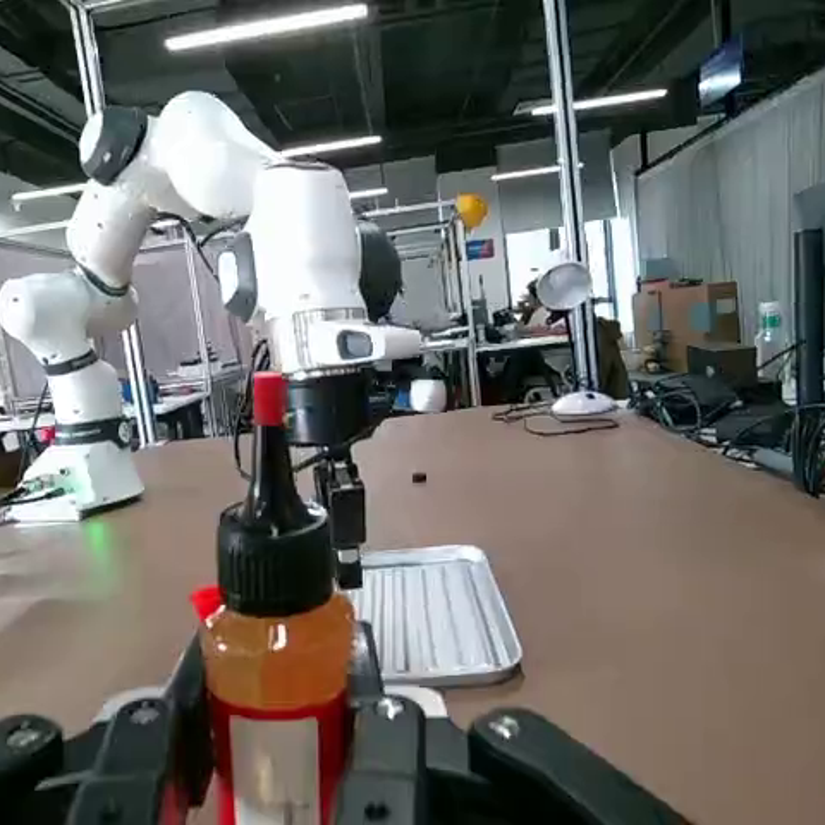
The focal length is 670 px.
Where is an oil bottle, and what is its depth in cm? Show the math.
Position in the image: (275, 645)
Endpoints: (222, 598), (346, 598)
Size in pixels = 346 - 222 = 124 px
Real size: about 2.3 cm
Depth = focal length * real size / size in pixels = 670 * 2.3 / 124 = 12.4 cm
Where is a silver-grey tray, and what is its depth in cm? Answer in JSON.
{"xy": [432, 602], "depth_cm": 59.8}
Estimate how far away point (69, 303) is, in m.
1.028
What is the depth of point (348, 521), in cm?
51.3
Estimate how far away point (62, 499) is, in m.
1.078
